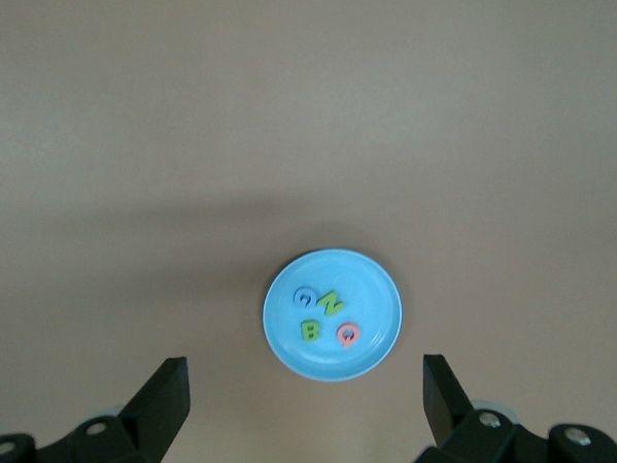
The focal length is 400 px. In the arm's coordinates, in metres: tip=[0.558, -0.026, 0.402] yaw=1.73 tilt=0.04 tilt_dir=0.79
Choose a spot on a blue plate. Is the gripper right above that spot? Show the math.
Blue plate: pixel (333, 310)
Where the gripper would land: (314, 216)
Offset right in the image ~ 0.025 m
Offset up in the image ~ -0.138 m
Image right, in the arm's axes = (cos(yaw), sin(yaw)) = (cos(1.73), sin(1.73)) = (-0.159, 0.987)
Image up, in the arm's axes = (-sin(yaw), cos(yaw)) = (-0.987, -0.159)
Move = offset right * image right + offset up * image up = 0.025 * (-0.159, 0.987) + (-0.138) * (-0.987, -0.159) = (0.132, 0.047) m
Target = tip + move = (0.558, -0.026) + (0.132, 0.047) = (0.690, 0.021) m
Length of the move = sqrt(0.132**2 + 0.047**2) = 0.140 m
Lined up (within 0.02 m)? 0.140 >= 0.02, so no
